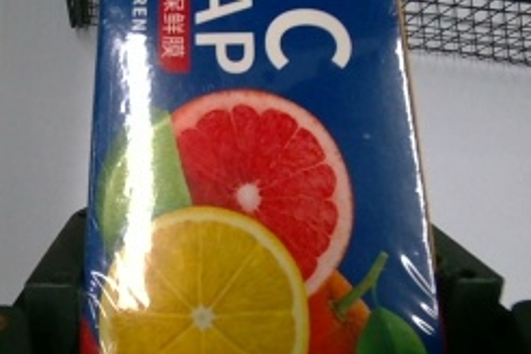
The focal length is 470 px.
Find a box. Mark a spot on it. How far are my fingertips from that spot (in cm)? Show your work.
Where the fingertips would meet: pixel (235, 225), depth ≈ 11.2 cm
Box: pixel (264, 331), depth ≈ 6.8 cm
Forward = object depth - fingertip depth = 6.8 - 11.2 = -4.4 cm
Right of the fingertips ≈ 0.1 cm
Down from the fingertips ≈ 1.3 cm
Straight-line distance = √(forward² + right² + down²) = √((-4.4)² + 0.1² + 1.3²) = 4.6 cm
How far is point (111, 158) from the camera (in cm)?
7.5
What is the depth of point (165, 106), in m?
0.077
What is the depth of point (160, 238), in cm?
7.2
